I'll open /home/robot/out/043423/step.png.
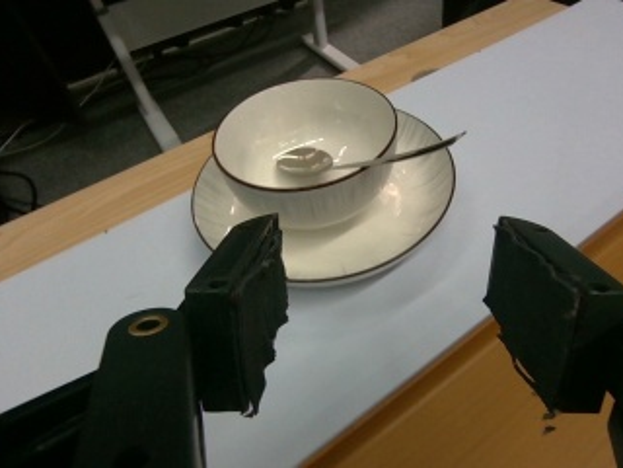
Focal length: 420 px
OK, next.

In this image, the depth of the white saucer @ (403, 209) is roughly 292mm.
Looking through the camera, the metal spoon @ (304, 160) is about 300mm away.
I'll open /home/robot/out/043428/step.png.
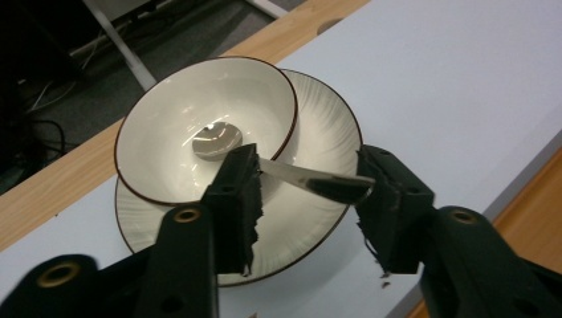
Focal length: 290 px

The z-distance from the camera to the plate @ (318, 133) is 228mm.
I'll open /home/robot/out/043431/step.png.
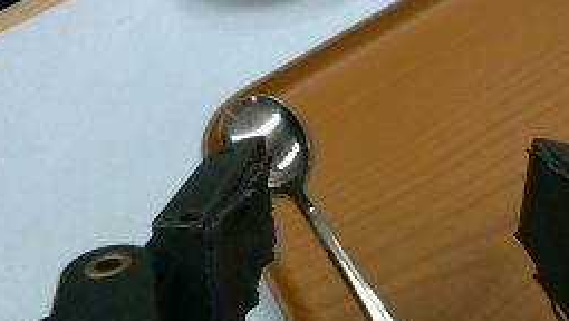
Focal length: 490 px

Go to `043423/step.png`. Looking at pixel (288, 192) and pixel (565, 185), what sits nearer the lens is pixel (288, 192).
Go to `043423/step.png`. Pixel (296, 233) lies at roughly 289mm from the camera.
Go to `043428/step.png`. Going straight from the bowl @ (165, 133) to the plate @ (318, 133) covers 115mm.
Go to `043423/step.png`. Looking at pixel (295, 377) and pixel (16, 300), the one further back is pixel (16, 300).
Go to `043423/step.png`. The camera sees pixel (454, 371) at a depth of 216mm.
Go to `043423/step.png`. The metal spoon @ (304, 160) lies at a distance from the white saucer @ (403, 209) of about 78mm.
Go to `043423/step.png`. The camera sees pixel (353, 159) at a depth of 299mm.
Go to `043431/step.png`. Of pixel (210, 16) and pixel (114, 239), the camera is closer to pixel (114, 239).
